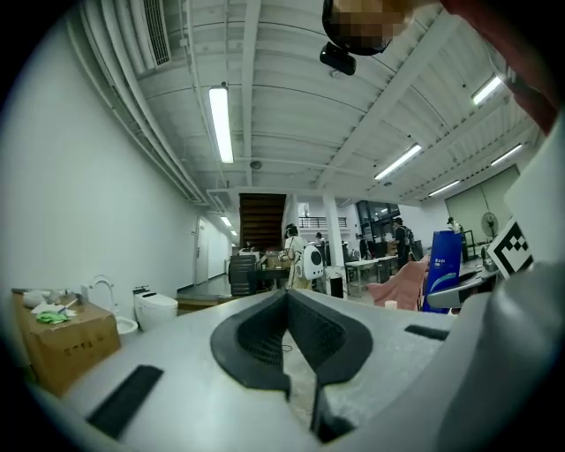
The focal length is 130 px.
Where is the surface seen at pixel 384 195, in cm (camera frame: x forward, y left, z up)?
(404.0, -358.5, 96.5)

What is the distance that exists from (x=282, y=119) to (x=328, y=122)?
2.314ft

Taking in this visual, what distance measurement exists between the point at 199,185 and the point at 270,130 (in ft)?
7.900

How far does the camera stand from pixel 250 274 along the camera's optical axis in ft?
6.893

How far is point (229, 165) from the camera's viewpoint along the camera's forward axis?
2.544 metres

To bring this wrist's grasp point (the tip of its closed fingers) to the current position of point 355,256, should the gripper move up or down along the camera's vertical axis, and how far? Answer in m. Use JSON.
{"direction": "down", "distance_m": 0.879}

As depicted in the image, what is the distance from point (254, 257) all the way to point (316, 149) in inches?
99.49

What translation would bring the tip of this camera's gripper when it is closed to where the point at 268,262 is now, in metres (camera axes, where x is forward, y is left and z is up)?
(2.597, 0.322, -0.787)

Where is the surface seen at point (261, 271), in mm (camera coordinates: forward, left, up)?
(2157, 373, -829)

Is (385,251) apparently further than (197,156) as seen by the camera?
Yes

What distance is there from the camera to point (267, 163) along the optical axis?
103.91 inches

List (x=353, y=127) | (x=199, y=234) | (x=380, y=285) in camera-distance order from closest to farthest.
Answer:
1. (x=380, y=285)
2. (x=353, y=127)
3. (x=199, y=234)

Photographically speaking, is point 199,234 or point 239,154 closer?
point 239,154

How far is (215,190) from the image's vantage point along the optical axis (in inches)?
111.03

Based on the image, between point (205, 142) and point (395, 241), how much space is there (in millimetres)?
4746

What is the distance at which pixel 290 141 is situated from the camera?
6.877ft

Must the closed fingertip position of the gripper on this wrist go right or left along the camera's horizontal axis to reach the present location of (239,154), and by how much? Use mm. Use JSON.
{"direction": "left", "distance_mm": 833}

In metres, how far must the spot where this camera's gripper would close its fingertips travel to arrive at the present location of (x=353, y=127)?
2.570

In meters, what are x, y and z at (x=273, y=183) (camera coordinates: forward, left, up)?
(3.380, 0.276, 1.029)

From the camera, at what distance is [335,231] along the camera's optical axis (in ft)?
10.450

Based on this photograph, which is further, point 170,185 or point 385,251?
point 385,251

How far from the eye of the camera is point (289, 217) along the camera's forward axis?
3.870m

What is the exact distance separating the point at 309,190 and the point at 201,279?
425.2 cm

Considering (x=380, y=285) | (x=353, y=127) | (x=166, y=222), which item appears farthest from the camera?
(x=166, y=222)

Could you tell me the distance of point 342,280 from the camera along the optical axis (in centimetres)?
242.9

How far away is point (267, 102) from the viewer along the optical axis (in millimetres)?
1387

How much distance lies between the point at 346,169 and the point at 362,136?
0.872 m
